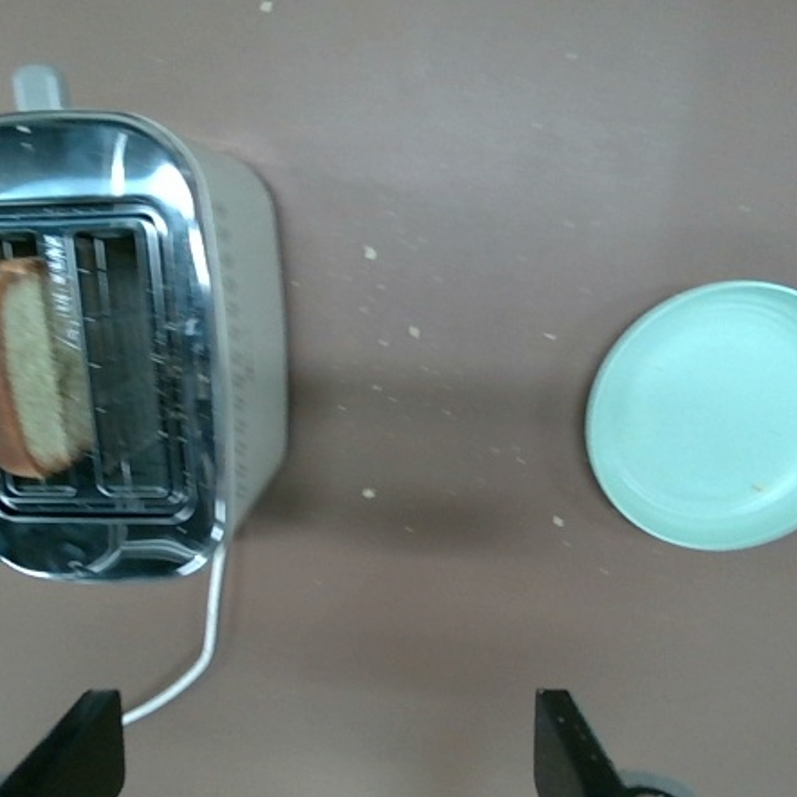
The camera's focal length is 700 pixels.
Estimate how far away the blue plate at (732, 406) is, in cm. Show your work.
Physical size ≈ 20.0 cm
Edges: (731, 282), (731, 549)
Apparent size = 549 − 282 = 267 px
Distance from the camera = focal length × physical size / apparent size = 700 × 20.0 / 267 = 52.4 cm
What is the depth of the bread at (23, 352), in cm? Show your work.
Physical size ≈ 10.7 cm
Edges: (10, 259), (42, 477)
Apparent size = √((42 − 10)² + (477 − 259)²) = 220 px
Distance from the camera = focal length × physical size / apparent size = 700 × 10.7 / 220 = 34.0 cm
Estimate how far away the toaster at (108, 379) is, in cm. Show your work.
Physical size ≈ 24.1 cm
Edges: (83, 111), (128, 577)
Apparent size = √((128 − 83)² + (577 − 111)²) = 468 px
Distance from the camera = focal length × physical size / apparent size = 700 × 24.1 / 468 = 36.0 cm
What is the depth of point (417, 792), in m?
0.633
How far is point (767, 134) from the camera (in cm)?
46.8
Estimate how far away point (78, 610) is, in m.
0.610
